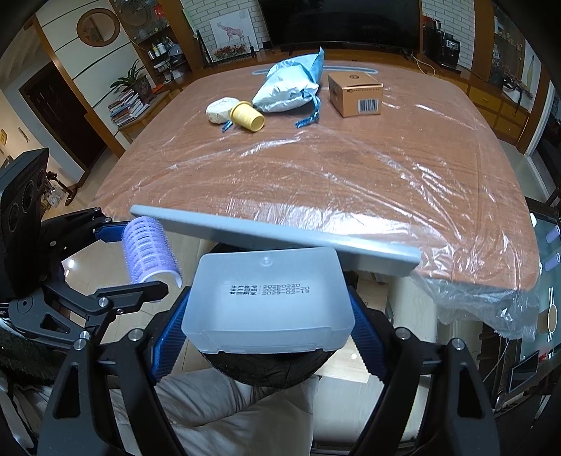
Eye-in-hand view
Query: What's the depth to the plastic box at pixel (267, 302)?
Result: Roughly 0.097m.
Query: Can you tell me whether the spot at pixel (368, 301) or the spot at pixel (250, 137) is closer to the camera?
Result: The spot at pixel (250, 137) is nearer the lens.
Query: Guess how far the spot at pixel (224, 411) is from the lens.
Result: The spot at pixel (224, 411) sits about 0.306m away.
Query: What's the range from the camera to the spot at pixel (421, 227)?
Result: Looks like 0.151m.
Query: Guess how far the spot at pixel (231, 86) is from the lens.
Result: I'd estimate 0.369m.
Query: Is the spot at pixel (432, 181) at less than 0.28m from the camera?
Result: Yes
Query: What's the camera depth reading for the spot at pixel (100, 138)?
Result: The camera is 2.375m from the spot at pixel (100, 138).
